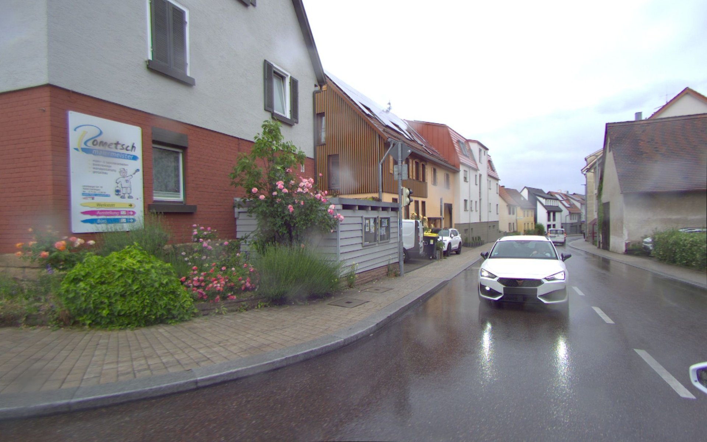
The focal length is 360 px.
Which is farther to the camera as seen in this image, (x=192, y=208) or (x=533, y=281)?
(x=192, y=208)

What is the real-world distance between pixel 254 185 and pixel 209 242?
2.31 meters

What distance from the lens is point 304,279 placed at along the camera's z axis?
23.1ft

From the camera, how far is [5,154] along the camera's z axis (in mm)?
6136

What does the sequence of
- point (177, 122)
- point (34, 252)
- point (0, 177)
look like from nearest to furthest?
1. point (34, 252)
2. point (0, 177)
3. point (177, 122)

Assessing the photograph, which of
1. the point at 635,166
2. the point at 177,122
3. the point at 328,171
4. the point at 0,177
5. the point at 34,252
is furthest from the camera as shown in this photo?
the point at 635,166

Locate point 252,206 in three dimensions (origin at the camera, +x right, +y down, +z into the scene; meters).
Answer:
(-2.54, -0.42, 8.85)

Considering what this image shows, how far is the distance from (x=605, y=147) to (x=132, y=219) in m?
33.3

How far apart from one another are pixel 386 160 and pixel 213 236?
48.1 ft

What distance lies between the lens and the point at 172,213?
8063 millimetres

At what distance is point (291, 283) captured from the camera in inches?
270

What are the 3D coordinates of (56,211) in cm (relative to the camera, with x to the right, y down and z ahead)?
(-497, -19, 601)

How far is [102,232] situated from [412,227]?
12.3 m

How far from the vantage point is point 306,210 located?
7740 mm

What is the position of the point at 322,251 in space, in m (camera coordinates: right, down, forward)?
(-0.82, 0.64, 8.65)

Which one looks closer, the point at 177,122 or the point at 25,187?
the point at 25,187

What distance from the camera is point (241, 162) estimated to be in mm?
8453

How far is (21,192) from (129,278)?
2828mm

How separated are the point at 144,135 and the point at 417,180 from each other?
20741 mm

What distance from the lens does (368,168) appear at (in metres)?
21.1

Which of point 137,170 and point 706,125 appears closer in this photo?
point 137,170

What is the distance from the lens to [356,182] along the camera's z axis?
70.9 ft

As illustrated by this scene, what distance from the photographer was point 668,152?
24.8 m
